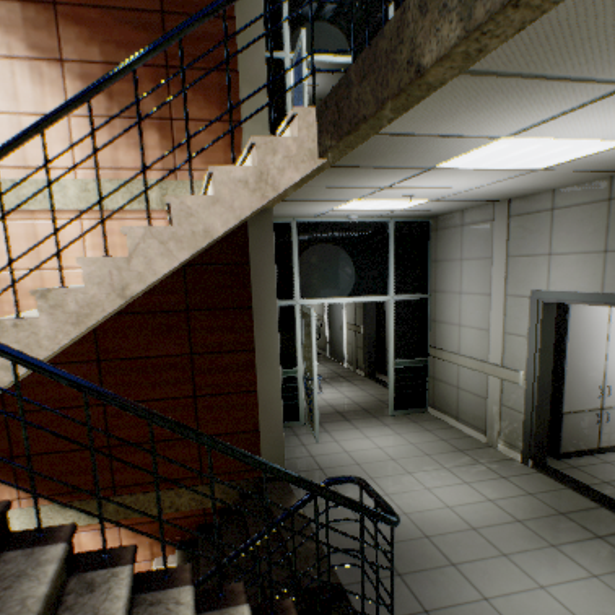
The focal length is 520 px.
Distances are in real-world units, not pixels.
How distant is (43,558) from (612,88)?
3447 millimetres

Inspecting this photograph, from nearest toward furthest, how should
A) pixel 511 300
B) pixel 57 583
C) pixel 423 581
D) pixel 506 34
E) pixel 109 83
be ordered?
pixel 506 34, pixel 57 583, pixel 109 83, pixel 423 581, pixel 511 300

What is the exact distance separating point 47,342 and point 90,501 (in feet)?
11.3

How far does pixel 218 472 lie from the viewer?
6.17 metres

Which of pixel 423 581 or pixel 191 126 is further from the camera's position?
pixel 191 126

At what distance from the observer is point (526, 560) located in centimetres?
418

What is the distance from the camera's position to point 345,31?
27.2 feet

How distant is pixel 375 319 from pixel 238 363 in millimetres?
6282

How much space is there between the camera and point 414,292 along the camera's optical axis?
8.79 m

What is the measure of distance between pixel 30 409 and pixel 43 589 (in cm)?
406

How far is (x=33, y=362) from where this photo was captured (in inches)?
98.2

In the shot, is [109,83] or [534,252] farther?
[534,252]

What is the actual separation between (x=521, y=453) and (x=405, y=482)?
5.41 ft

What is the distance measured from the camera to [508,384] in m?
6.72

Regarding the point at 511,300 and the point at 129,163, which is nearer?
the point at 129,163

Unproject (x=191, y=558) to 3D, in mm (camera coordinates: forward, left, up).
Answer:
(5668, 1342, -2913)

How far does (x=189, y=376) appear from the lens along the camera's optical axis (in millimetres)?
6037

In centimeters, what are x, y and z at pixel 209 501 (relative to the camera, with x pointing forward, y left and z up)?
(613, 121, -241)

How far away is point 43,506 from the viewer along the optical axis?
5.69 meters

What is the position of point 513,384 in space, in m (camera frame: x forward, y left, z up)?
(6.62, -2.67, -1.04)

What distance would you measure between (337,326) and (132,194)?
8.93 metres

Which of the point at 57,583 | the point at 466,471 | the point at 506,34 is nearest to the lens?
the point at 506,34

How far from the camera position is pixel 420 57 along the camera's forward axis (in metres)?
2.05
